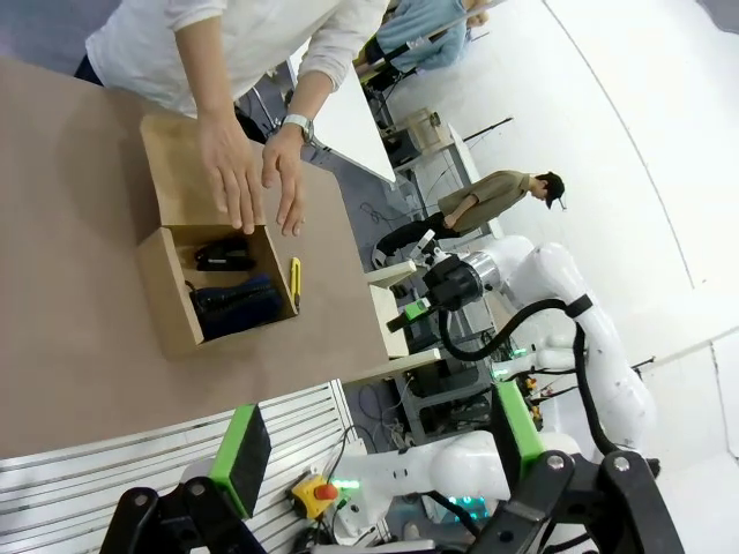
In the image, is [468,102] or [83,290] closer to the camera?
[83,290]

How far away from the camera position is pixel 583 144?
3.785 m

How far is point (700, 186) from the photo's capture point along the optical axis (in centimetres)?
318.3

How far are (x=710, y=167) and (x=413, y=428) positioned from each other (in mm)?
3827

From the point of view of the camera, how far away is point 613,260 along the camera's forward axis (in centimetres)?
366.1

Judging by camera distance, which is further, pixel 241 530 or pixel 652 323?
pixel 652 323

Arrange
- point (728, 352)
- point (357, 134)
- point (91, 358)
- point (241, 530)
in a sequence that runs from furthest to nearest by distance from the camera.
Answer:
point (728, 352)
point (357, 134)
point (91, 358)
point (241, 530)

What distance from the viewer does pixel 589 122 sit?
12.308ft

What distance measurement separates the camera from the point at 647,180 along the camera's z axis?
347.5cm

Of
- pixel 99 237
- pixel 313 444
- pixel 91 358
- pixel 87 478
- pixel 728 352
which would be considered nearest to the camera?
pixel 87 478

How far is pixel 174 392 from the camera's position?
53.1cm

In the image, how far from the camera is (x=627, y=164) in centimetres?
357.0

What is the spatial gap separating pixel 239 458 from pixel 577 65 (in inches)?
196.00

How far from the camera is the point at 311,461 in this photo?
2.391ft

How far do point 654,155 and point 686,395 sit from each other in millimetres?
2429

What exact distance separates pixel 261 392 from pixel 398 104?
15.771ft

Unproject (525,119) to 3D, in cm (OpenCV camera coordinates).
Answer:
(168.3, -176.9, 408.0)

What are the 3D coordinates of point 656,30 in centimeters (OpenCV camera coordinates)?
(322.6, -284.7, 328.9)

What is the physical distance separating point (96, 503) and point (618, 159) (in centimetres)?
457.8

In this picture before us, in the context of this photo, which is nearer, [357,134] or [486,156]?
[357,134]

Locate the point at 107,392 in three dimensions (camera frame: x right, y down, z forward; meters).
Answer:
(-0.327, 0.137, 0.440)

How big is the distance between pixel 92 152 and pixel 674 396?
15.049 ft

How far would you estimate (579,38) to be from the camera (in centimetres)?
375.1
